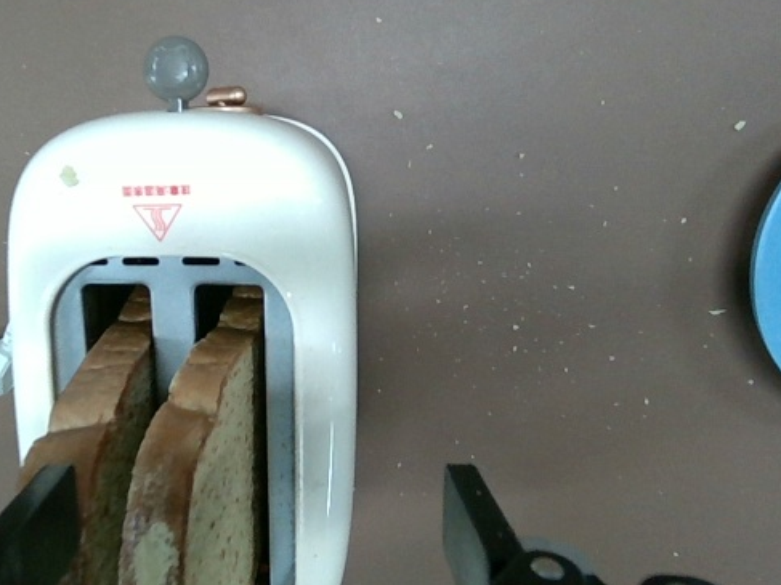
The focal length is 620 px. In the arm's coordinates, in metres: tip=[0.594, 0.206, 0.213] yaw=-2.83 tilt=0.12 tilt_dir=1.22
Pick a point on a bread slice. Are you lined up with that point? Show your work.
Bread slice: at (188, 564)
Where the gripper would land: (285, 383)
Error right in the picture ≈ -0.019 m
Error up in the picture ≈ -0.021 m
Picture right, in the arm's axes = (cos(yaw), sin(yaw)) = (cos(-2.83), sin(-2.83)) = (-0.952, -0.307)
Picture up, in the arm's axes = (-sin(yaw), cos(yaw)) = (0.307, -0.952)
Move = error right * picture right + error up * picture up = -0.019 * (-0.952, -0.307) + (-0.021) * (0.307, -0.952) = (0.012, 0.026) m
New position = tip + move = (0.594, 0.206) + (0.012, 0.026) = (0.606, 0.232) m
Distance to move = sqrt(0.012^2 + 0.026^2) = 0.029 m
Lined up (within 0.02 m)? 0.029 >= 0.02, so no
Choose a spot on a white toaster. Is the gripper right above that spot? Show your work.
White toaster: at (185, 202)
Where the gripper would land: (285, 383)
Error right in the picture ≈ -0.032 m
Error up in the picture ≈ 0.066 m
Picture right, in the arm's axes = (cos(yaw), sin(yaw)) = (cos(-2.83), sin(-2.83)) = (-0.952, -0.307)
Picture up, in the arm's axes = (-sin(yaw), cos(yaw)) = (0.307, -0.952)
Move = error right * picture right + error up * picture up = -0.032 * (-0.952, -0.307) + 0.066 * (0.307, -0.952) = (0.051, -0.053) m
New position = tip + move = (0.594, 0.206) + (0.051, -0.053) = (0.645, 0.153) m
Distance to move = sqrt(0.051^2 + (-0.053)^2) = 0.074 m
Lined up (within 0.02 m)? 0.074 >= 0.02, so no
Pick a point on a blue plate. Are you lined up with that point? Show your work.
Blue plate: at (780, 276)
Where the gripper would land: (285, 383)
Error right in the picture ≈ 0.271 m
Error up in the picture ≈ 0.001 m
Picture right, in the arm's axes = (cos(yaw), sin(yaw)) = (cos(-2.83), sin(-2.83)) = (-0.952, -0.307)
Picture up, in the arm's axes = (-sin(yaw), cos(yaw)) = (0.307, -0.952)
Move = error right * picture right + error up * picture up = 0.271 * (-0.952, -0.307) + 0.001 * (0.307, -0.952) = (-0.258, -0.084) m
New position = tip + move = (0.594, 0.206) + (-0.258, -0.084) = (0.336, 0.122) m
Distance to move = sqrt((-0.258)^2 + (-0.084)^2) = 0.271 m
Lined up (within 0.02 m)? 0.271 >= 0.02, so no
